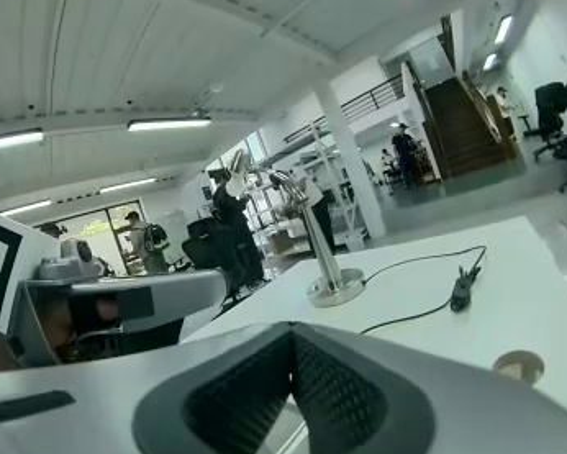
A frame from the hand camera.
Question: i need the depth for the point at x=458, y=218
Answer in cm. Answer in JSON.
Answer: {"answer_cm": 285.8}

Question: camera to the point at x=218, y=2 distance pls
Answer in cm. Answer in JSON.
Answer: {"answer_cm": 156.4}

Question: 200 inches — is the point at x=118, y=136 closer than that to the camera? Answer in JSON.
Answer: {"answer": true}

